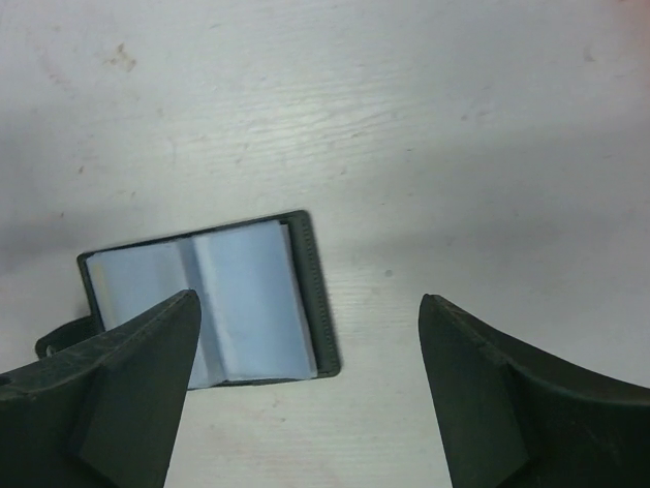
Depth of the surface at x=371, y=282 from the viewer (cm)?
26.8
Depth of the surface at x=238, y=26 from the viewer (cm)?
24.9
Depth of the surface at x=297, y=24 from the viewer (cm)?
24.4
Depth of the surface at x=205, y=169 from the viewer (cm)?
26.9
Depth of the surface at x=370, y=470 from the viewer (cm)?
29.4
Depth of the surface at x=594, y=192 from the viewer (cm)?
23.9
